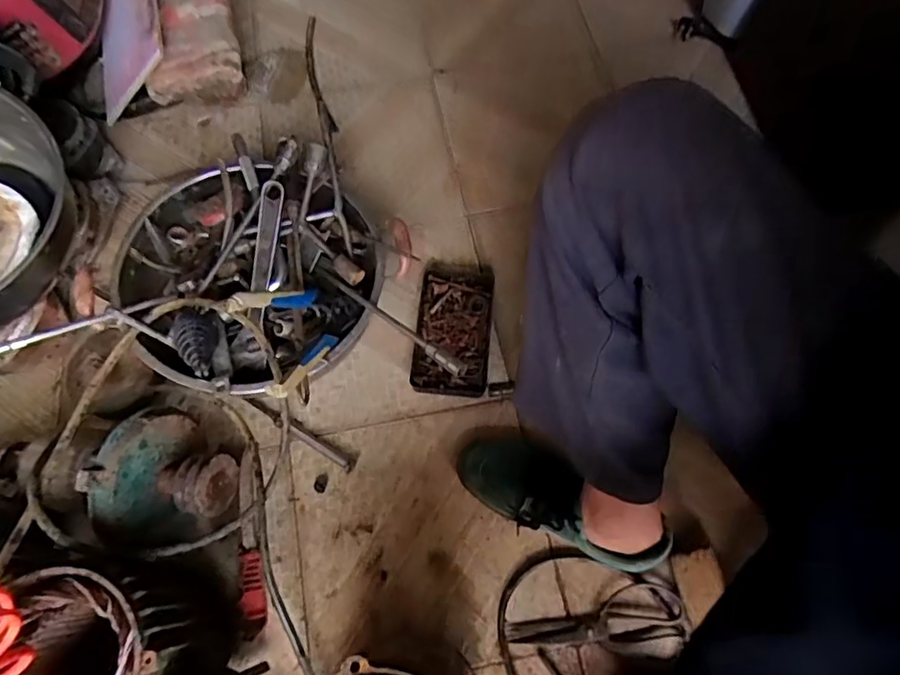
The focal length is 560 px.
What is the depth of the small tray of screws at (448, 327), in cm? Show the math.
Opposite edges: (459, 264), (444, 395)
Physical span ≈ 18.5 cm
Apparent span = √((459 - 444)² + (395 - 264)²) = 132 px
Depth = focal length × physical span / apparent span = 560 × 18.5 / 132 = 78.5 cm
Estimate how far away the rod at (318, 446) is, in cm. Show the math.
Opposite edges: (290, 424), (353, 467)
Physical span ≈ 9.9 cm
Apparent span = √((353 - 290)² + (467 - 424)²) = 76 px
Depth = focal length × physical span / apparent span = 560 × 9.9 / 76 = 72.9 cm
